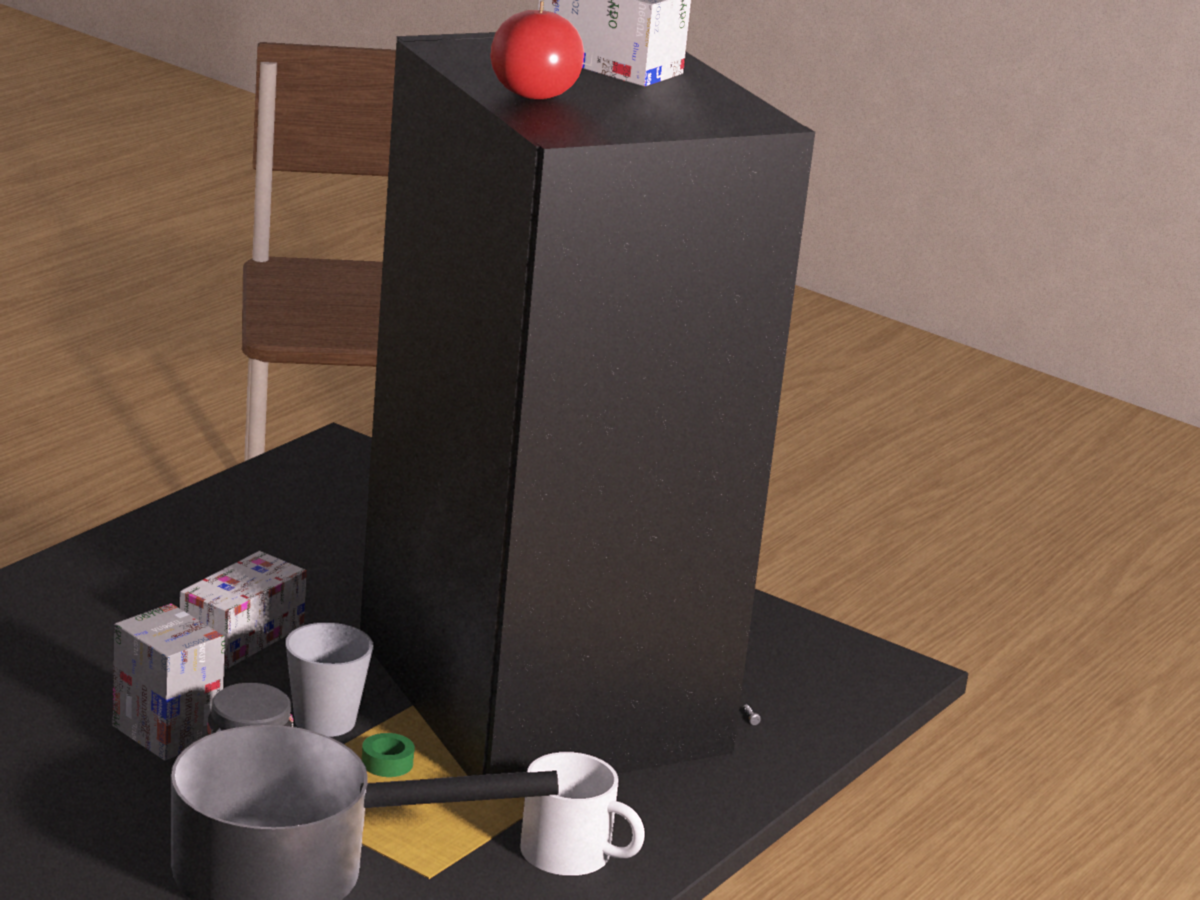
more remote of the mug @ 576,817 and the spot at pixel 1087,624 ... the spot at pixel 1087,624
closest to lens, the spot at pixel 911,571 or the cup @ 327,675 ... the cup @ 327,675
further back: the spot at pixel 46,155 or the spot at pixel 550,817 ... the spot at pixel 46,155
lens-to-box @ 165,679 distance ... 2.45 m
